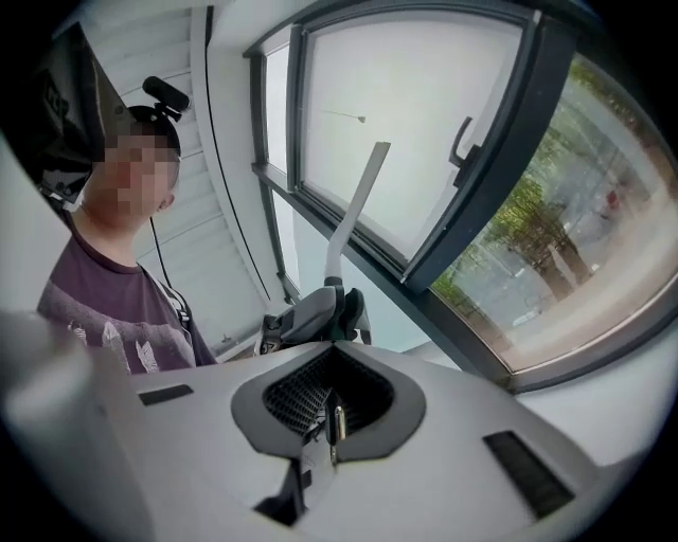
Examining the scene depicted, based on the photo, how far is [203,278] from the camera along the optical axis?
5.624 feet

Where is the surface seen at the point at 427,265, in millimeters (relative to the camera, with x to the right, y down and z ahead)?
(284, 4, 471)

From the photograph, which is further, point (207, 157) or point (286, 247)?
point (286, 247)

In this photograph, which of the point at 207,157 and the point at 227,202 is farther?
the point at 227,202

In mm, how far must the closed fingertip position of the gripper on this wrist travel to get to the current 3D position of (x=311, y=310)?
31

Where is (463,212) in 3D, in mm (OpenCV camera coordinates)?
(305, -126, 323)

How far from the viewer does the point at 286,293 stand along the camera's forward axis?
3000 mm

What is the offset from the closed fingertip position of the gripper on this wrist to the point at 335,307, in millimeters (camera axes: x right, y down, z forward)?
(5, -19, 16)

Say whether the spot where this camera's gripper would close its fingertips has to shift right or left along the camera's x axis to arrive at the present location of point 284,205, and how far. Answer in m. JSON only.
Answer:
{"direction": "left", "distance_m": 0.476}

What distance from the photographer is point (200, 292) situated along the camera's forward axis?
1.778 m

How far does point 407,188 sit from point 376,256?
270 millimetres

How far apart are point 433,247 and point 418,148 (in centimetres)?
30.0

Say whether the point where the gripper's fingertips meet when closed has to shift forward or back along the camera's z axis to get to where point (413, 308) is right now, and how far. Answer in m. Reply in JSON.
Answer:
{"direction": "forward", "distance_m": 0.423}

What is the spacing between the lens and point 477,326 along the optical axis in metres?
0.454

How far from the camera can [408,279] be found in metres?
0.554

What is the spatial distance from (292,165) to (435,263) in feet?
2.590

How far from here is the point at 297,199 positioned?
838mm

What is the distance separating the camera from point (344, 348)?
92 millimetres

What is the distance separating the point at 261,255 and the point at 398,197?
6.376 ft

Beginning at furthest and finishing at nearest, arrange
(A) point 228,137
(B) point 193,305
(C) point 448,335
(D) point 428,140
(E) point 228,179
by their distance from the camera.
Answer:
1. (B) point 193,305
2. (E) point 228,179
3. (A) point 228,137
4. (C) point 448,335
5. (D) point 428,140

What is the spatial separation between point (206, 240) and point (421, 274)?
201.8 cm

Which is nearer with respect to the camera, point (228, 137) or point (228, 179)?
point (228, 137)

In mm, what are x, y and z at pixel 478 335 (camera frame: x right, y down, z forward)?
(502, 255, 438)

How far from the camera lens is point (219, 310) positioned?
7.191ft

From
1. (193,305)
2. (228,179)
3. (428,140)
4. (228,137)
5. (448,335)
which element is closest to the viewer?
(428,140)

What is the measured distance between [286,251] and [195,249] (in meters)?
1.070

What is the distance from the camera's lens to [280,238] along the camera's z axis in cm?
186.1
